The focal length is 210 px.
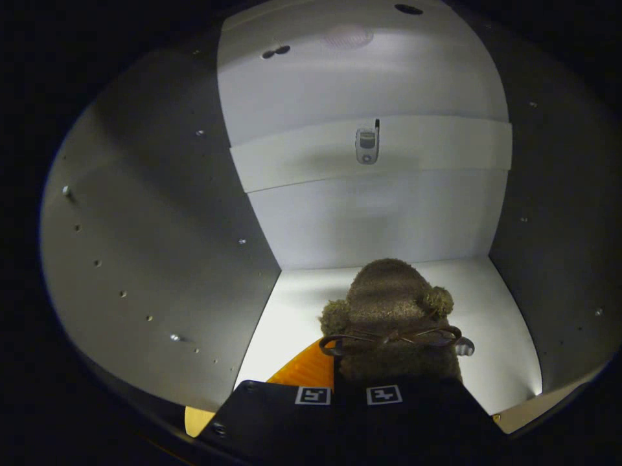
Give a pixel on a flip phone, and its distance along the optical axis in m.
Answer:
(367, 145), 0.197 m

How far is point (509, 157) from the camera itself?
0.15 meters

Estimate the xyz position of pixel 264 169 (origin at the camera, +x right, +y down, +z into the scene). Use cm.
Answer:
(-5.7, -8.6, 23.8)

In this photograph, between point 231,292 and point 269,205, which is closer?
point 231,292

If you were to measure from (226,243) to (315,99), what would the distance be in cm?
19.9

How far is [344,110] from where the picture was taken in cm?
18.0

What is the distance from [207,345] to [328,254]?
20.9 cm

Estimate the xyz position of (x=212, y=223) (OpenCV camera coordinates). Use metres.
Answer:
(-0.105, -0.012, 0.210)

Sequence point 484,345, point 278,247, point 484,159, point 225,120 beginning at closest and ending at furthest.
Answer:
point 484,345 < point 484,159 < point 225,120 < point 278,247

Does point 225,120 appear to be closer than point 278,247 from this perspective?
Yes

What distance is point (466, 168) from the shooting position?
179 mm

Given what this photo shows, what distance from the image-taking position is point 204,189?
7.82 inches

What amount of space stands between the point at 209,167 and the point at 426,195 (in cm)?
24.4

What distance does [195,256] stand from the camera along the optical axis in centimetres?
18.1

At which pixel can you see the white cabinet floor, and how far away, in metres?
[501, 336], 0.126 metres

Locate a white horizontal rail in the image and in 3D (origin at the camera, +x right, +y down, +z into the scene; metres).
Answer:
(294,158), at (-0.021, -0.094, 0.224)

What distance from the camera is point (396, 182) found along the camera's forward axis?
0.21 metres

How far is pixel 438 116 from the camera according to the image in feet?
0.51

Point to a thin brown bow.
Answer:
[392, 338]

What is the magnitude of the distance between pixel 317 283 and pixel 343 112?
0.25 metres

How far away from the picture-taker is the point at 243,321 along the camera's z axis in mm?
228
